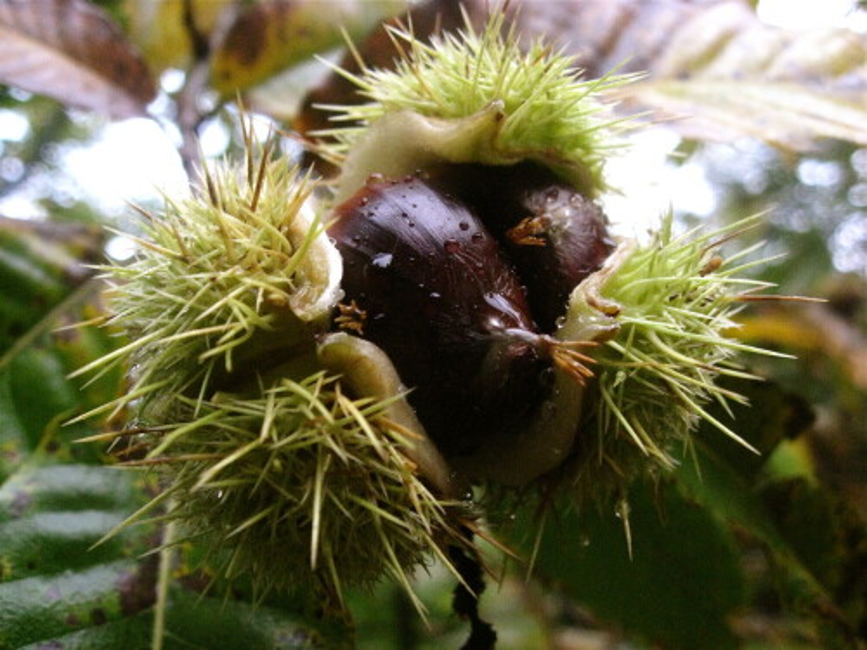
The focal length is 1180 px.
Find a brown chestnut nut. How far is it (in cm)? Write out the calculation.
Pixel: (439, 309)
Endpoints: (370, 181), (508, 430)
Apparent span = sqrt((508 - 370)^2 + (430 - 181)^2) = 285 px
Real span: about 2.8 cm
Depth = focal length * real span / apparent span = 1180 * 2.8 / 285 = 11.6 cm
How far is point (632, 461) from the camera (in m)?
0.122
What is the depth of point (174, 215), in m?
0.116
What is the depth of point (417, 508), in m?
0.106
